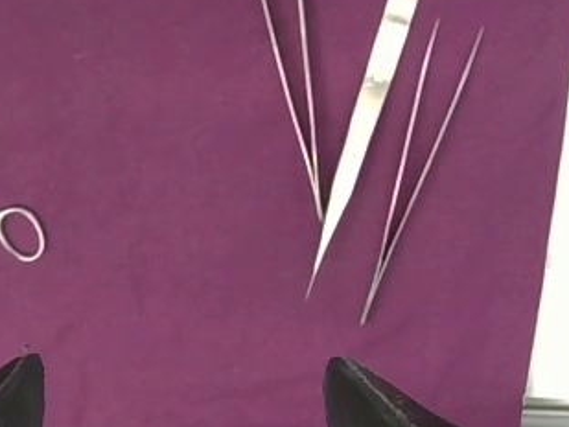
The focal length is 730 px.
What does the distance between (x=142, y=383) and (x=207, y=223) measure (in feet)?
0.33

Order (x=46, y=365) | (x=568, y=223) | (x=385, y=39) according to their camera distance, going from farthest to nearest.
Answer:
1. (x=46, y=365)
2. (x=568, y=223)
3. (x=385, y=39)

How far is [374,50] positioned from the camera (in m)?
0.29

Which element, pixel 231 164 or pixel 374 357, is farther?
pixel 374 357

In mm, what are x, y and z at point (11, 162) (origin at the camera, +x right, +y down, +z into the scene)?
(-127, -24, 329)

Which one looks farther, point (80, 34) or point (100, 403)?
point (100, 403)

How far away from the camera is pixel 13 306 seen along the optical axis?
14.23 inches

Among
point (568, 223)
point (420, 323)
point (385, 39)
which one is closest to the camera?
point (385, 39)

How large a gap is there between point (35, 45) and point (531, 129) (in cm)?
20.2

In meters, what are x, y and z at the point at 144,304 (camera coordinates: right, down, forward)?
(-0.069, 0.045, 0.349)

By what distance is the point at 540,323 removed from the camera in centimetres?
32.4

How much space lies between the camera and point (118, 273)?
0.34 m

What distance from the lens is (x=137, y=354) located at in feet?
1.18

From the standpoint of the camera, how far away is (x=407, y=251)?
1.037 ft

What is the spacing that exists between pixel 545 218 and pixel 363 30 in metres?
0.10

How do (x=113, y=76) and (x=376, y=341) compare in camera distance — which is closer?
(x=113, y=76)

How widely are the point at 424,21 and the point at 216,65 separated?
81 millimetres

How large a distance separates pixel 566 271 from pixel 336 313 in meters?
0.10

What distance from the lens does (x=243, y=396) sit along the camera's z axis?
361mm

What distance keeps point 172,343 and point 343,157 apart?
129 millimetres

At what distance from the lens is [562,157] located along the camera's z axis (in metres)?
0.29

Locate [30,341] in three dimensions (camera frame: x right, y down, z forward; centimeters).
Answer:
(-13.5, 6.8, 36.9)

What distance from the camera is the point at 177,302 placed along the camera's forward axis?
34.5 cm
